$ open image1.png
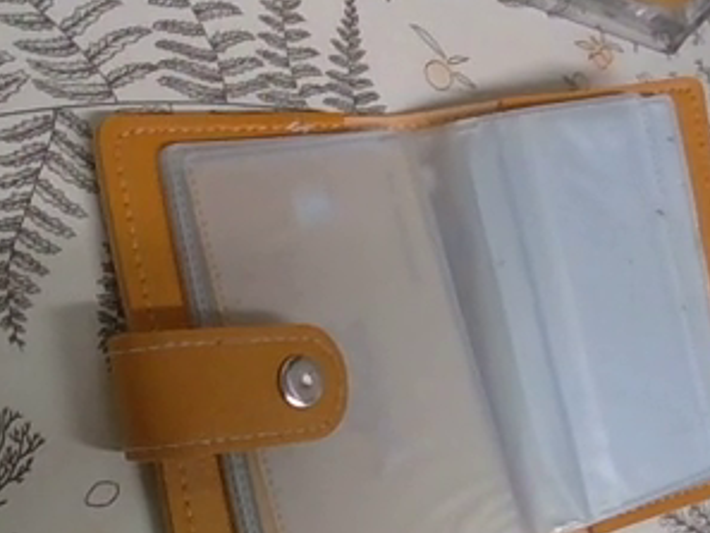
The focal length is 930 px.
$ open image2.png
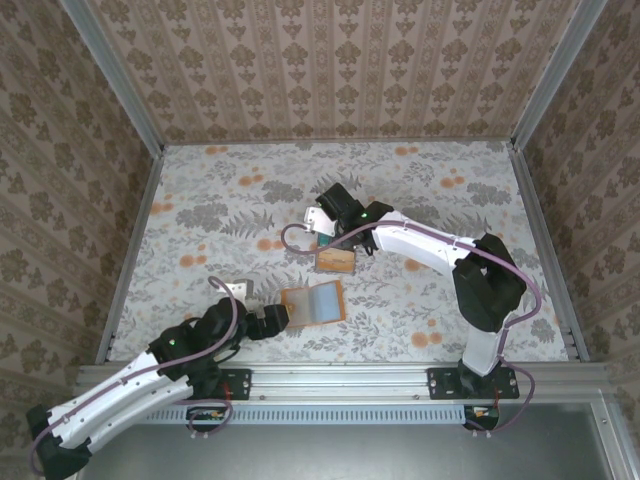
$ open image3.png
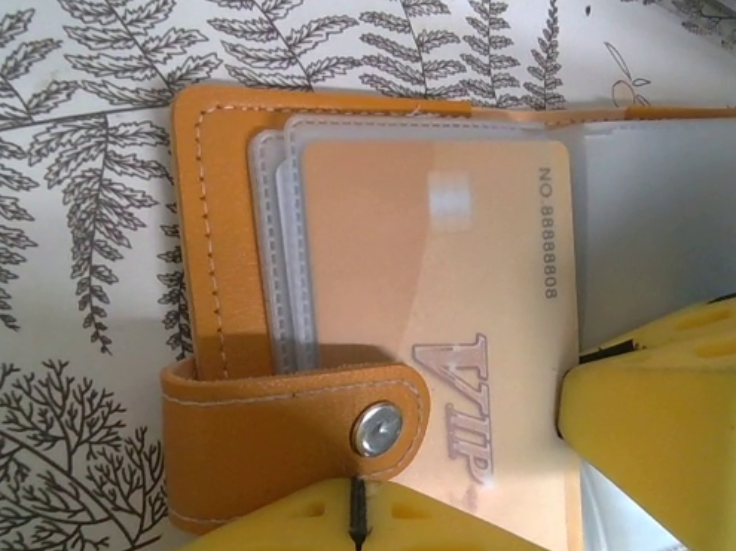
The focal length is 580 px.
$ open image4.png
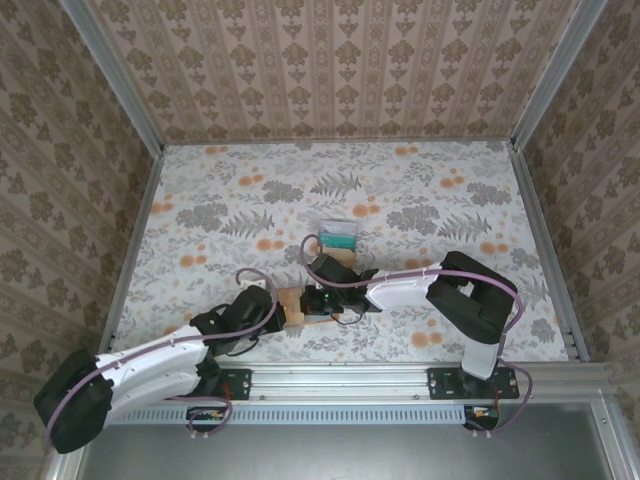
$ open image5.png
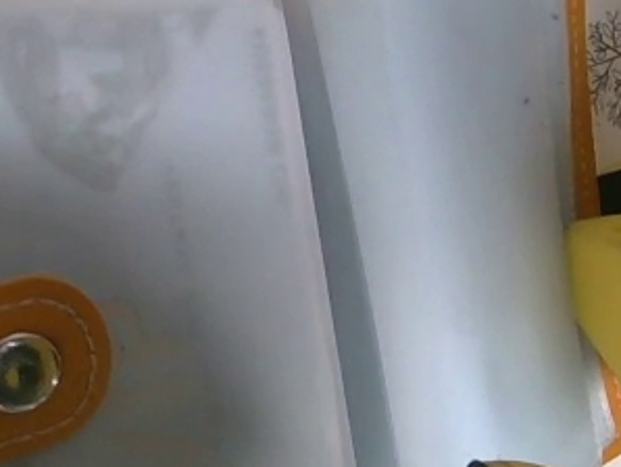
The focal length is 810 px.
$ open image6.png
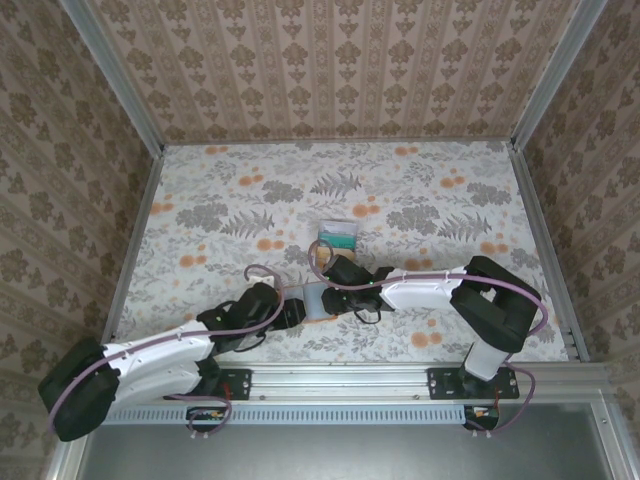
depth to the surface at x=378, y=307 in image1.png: 0.19 meters.
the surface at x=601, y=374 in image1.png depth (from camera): 0.22 meters.
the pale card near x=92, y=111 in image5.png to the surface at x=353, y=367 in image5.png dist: 0.05 meters.
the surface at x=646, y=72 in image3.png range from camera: 0.15 meters.
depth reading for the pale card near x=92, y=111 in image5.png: 0.10 meters.
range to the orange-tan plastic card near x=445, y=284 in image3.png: 0.10 meters.
